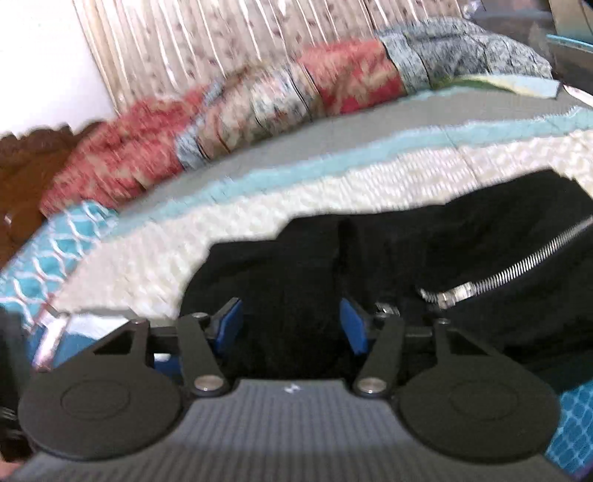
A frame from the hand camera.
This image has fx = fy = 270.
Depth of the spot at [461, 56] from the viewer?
51.6 cm
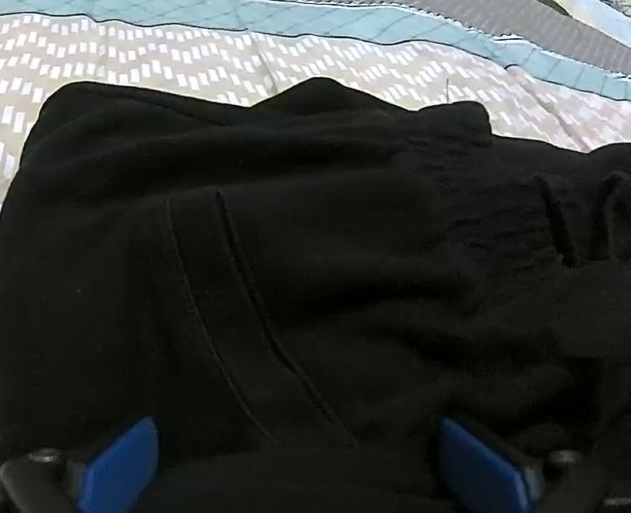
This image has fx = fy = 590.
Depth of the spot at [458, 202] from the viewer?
19.6 cm
